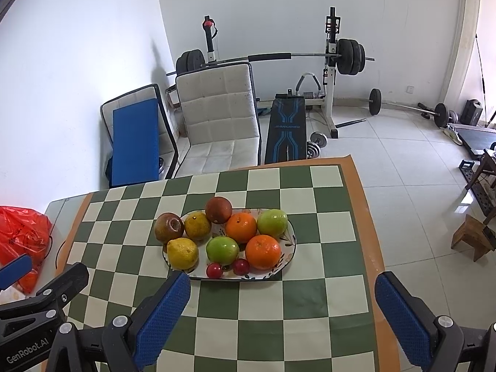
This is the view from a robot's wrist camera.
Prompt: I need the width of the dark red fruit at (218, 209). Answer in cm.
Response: 6 centimetres

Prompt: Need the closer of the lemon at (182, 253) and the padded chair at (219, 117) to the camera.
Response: The lemon

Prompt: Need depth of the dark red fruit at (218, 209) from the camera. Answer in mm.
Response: 422 millimetres

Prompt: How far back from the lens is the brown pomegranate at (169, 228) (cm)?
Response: 39 centimetres

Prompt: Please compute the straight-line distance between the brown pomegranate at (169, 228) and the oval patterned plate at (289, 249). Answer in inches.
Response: 9 inches

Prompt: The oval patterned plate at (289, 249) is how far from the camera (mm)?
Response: 414 millimetres

